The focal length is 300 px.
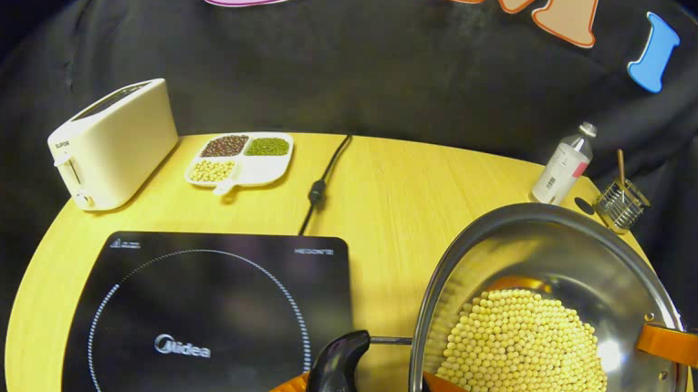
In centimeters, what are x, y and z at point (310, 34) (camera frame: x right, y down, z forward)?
(-6.4, -29.5, 39.2)

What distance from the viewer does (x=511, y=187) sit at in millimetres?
463

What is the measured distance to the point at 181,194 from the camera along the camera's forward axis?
1.236 feet

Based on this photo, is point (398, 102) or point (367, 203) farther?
point (398, 102)

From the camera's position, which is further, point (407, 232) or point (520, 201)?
point (520, 201)

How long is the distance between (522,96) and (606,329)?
457mm

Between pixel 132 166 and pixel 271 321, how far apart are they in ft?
1.128

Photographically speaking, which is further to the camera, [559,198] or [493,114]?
[493,114]

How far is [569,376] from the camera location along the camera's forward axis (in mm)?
136

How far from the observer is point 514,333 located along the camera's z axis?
0.172 m

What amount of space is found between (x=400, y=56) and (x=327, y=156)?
224mm

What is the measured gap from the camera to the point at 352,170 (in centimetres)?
44.6

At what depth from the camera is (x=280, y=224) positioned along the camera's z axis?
0.342 m

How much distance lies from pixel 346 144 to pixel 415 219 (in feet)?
0.714

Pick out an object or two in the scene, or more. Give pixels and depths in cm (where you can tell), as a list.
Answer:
- bean dish (240, 158): 43.3 cm
- black induction cooktop (206, 329): 18.3 cm
- steel pot (608, 283): 17.2 cm
- tabletop (408, 192): 41.5 cm
- white toaster (109, 142)

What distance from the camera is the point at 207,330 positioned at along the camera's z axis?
183mm

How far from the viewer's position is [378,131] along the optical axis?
0.533m

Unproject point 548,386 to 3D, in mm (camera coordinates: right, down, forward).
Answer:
(149, 152, 132)
